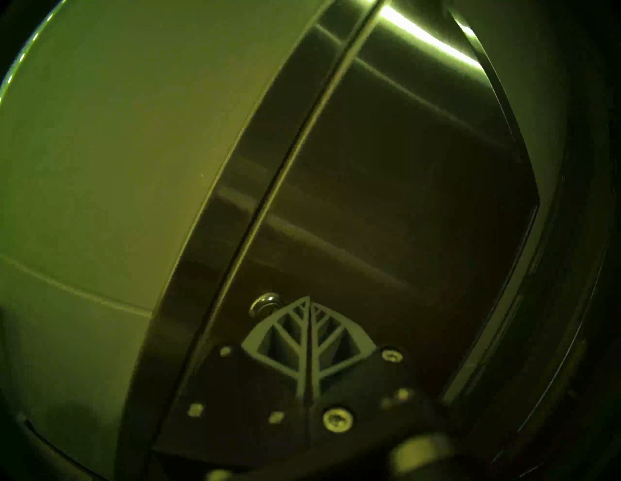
Input: What is the distance between the camera and the point at column 384, row 33? Measure in centimetres. Return JSON.
Output: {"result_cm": 12.5}
Input: When you look at this photo, can you tell me which of the two, the point at column 460, row 202 or the point at column 355, row 178, is positioned farther away from the camera that took it? Return JSON.
Output: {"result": "point at column 460, row 202"}
Input: How much further away from here is the point at column 144, row 432 than the point at column 196, row 392? Measure in centimetres. Return JSON.
Output: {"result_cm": 6.0}
Input: Say which is more distant from the camera: the point at column 108, row 70 or the point at column 437, row 393. Return JSON.
Output: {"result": "point at column 437, row 393"}
Input: What's the distance between the point at column 196, row 392 and the point at column 108, row 70? Measure in centimetres. Return JSON.
Output: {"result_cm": 13.2}
